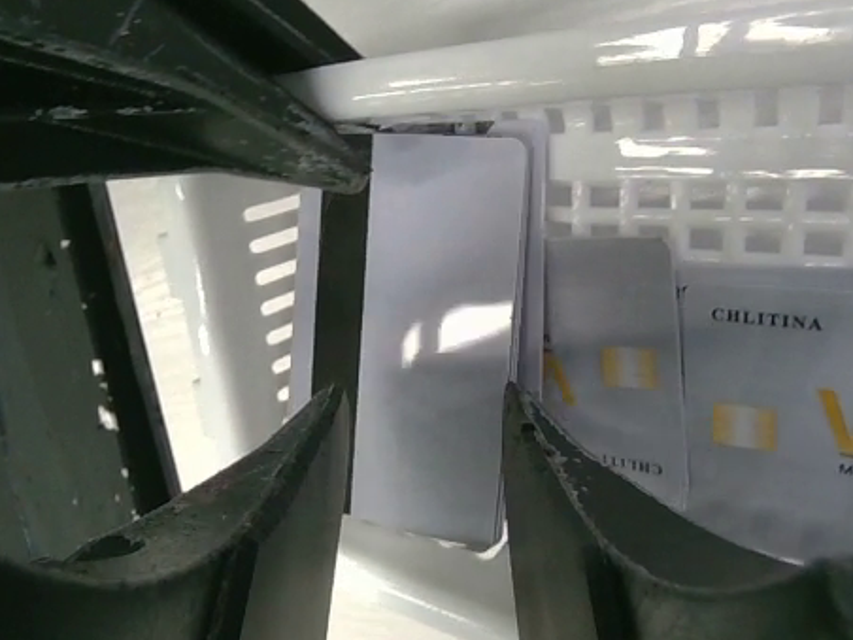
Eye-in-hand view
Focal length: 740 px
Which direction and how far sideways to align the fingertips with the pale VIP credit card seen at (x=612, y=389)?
right by 39mm
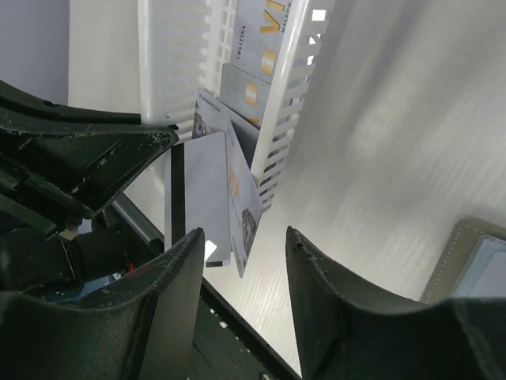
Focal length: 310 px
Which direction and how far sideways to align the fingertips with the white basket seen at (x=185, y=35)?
left by 38mm
